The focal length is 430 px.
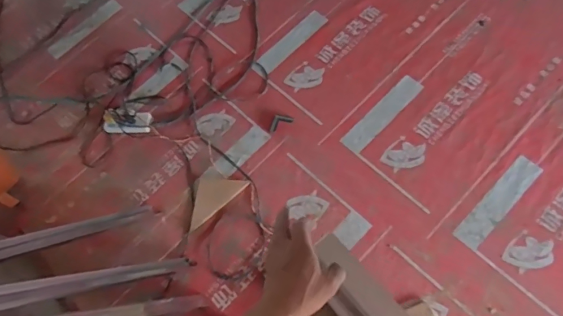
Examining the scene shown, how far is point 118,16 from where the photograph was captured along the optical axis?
79.68 inches

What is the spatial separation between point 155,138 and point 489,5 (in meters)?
1.533

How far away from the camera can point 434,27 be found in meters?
1.827

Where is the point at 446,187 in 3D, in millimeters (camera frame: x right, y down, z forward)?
(606, 110, 1581)

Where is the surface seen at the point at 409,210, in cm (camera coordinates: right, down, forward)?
(46.5, 19.1, 156.4)

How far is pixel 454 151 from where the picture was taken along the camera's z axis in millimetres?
1634

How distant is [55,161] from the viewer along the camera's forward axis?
1.845 m

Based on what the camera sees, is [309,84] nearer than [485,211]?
No

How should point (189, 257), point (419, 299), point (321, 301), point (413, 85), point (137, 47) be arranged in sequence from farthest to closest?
point (137, 47)
point (413, 85)
point (189, 257)
point (419, 299)
point (321, 301)

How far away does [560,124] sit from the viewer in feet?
5.356

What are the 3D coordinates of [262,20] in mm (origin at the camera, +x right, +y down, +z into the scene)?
(-85, -620, 1941)

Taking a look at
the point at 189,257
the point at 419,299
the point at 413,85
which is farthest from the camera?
the point at 413,85

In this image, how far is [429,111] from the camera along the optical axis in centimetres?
169.4

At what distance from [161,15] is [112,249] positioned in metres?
1.079

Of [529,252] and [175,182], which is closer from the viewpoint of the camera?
[529,252]

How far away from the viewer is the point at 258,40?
1901mm

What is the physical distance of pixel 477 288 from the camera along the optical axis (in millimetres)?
1447

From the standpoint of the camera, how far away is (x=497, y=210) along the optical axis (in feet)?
5.038

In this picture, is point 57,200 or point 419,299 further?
point 57,200

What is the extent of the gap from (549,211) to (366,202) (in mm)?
647

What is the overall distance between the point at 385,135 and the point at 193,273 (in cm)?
88.5

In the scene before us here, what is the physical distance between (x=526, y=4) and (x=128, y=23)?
1.772 meters

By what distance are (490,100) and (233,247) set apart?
3.754 ft
